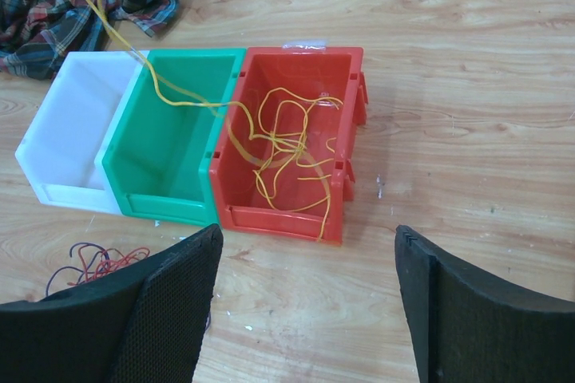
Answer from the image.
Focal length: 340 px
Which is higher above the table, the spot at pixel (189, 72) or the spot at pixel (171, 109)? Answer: the spot at pixel (189, 72)
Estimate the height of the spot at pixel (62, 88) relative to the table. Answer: 0.071m
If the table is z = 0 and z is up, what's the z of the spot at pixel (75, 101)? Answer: 0.051m
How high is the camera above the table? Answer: 0.328m
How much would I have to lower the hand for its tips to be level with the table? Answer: 0.187m
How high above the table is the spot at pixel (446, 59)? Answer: 0.000m
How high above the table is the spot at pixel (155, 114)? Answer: 0.048m
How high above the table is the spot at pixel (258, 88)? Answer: 0.057m
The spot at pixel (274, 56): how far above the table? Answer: 0.076m
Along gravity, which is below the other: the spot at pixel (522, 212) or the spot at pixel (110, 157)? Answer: the spot at pixel (522, 212)
